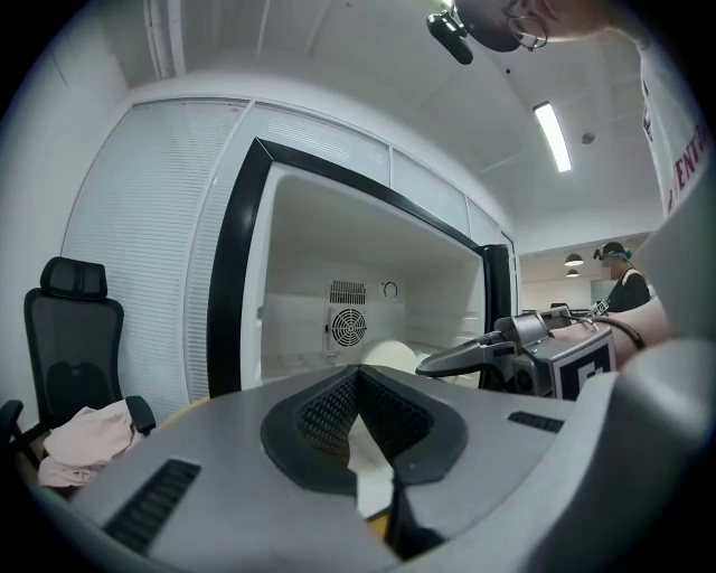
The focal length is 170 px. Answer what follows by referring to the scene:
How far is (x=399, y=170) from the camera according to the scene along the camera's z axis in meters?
1.128

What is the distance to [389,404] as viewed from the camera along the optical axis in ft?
0.249

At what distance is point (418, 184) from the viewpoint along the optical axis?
120.9 centimetres

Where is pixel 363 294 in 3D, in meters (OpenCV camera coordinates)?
(0.012, 0.023, 0.373)

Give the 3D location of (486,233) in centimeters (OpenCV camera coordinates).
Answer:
(158.1, -63.4, 174.3)

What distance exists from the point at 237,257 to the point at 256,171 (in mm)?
63

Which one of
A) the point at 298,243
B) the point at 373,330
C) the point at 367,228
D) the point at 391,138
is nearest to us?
the point at 367,228

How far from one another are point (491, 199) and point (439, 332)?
9.374 feet

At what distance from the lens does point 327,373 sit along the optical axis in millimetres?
94

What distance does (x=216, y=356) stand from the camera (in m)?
0.079

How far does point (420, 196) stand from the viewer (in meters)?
1.192

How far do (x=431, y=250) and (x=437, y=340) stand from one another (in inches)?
8.26

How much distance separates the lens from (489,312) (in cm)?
26.5

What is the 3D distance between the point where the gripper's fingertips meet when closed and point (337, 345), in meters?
0.232

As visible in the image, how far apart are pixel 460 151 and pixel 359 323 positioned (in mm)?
2700

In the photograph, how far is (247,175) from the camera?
91 mm

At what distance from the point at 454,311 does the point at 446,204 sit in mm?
1456

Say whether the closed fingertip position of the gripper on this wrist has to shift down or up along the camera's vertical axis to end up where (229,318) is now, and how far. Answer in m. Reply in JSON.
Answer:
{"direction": "up", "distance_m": 0.033}

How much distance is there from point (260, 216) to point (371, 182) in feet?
0.349

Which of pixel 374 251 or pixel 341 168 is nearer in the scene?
pixel 341 168

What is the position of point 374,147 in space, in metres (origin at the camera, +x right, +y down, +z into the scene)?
(0.122, -1.021, 1.046)

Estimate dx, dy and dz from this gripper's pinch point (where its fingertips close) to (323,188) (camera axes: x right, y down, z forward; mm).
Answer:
(-36, -133, 17)

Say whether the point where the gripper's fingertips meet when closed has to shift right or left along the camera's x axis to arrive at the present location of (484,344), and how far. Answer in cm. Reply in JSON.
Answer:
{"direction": "right", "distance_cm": 13.1}

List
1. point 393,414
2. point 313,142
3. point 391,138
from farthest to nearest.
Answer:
point 391,138 > point 313,142 > point 393,414

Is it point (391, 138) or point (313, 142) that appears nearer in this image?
point (313, 142)

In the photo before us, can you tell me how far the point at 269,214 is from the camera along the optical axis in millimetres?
103
